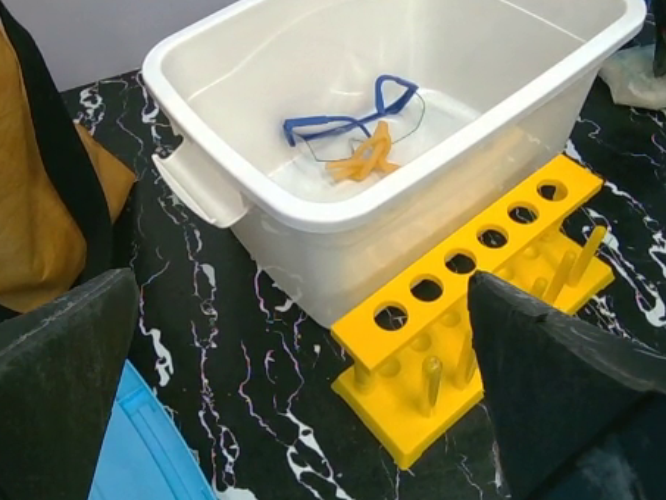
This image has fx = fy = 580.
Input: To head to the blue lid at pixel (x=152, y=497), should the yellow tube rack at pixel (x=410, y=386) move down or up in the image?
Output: down
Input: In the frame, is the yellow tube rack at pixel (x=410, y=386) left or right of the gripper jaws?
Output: right
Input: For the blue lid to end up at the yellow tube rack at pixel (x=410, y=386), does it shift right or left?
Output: right
